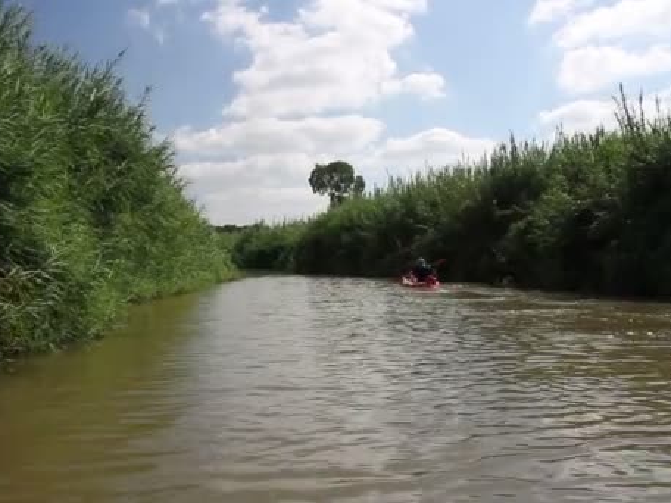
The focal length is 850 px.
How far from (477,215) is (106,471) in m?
26.6

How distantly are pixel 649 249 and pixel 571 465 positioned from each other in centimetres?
1627

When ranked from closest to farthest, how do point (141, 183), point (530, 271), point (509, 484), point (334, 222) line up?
1. point (509, 484)
2. point (141, 183)
3. point (530, 271)
4. point (334, 222)

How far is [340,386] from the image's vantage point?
8.01 metres

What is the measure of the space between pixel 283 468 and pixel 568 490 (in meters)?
1.67

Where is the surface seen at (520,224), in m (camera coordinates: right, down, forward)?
(5.75, -0.85, 26.55)

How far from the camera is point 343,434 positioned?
6.03m

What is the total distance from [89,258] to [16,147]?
2.18m

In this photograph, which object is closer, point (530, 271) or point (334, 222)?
point (530, 271)

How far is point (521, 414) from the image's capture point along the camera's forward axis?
663 centimetres

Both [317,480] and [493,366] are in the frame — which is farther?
[493,366]

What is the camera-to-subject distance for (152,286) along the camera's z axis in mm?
20805

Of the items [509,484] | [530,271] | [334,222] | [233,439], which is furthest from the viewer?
[334,222]

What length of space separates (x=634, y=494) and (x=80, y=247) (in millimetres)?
8144

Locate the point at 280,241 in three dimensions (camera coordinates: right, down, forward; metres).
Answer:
(-3.87, -0.67, 59.93)

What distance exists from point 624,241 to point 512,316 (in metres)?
7.61

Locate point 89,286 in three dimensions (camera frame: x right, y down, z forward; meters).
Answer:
(-3.07, 0.43, 10.64)

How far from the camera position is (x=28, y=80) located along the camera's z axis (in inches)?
442

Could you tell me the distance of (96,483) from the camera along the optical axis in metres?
4.94

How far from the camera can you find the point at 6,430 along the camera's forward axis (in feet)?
20.8

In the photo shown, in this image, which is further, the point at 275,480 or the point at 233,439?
the point at 233,439

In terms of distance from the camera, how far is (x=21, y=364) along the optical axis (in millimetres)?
9393

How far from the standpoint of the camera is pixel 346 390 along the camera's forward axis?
25.5 feet
